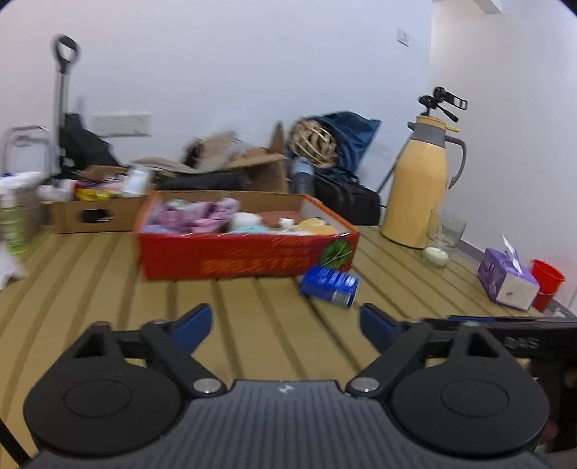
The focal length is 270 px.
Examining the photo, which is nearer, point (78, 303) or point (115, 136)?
point (78, 303)

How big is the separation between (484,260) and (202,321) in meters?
0.574

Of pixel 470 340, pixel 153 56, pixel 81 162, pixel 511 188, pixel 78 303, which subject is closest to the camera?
pixel 470 340

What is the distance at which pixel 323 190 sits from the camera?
730mm

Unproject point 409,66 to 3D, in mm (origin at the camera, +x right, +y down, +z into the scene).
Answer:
(665, -943, 1120)

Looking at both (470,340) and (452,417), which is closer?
(452,417)

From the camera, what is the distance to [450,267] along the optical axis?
0.504 meters

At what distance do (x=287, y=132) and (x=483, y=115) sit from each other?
1575 mm

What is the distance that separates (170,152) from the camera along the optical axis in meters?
0.947

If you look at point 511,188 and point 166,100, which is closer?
point 166,100

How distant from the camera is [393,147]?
1.287 metres

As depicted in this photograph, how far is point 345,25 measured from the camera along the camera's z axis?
0.930m

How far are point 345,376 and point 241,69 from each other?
107.4 centimetres

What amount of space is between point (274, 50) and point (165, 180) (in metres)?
0.748

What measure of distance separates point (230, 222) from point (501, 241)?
1.874m

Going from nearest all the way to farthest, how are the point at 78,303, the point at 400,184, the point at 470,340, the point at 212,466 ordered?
1. the point at 212,466
2. the point at 470,340
3. the point at 78,303
4. the point at 400,184

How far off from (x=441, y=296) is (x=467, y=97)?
6.098 ft

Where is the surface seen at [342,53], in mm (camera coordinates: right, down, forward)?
(254, -851, 993)

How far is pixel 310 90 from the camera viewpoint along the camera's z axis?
1026mm

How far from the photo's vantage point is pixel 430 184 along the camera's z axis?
1.721ft

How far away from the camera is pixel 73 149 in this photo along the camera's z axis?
0.607 meters

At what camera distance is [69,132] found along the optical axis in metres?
0.584

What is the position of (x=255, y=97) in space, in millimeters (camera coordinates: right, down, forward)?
(-128, -577, 968)
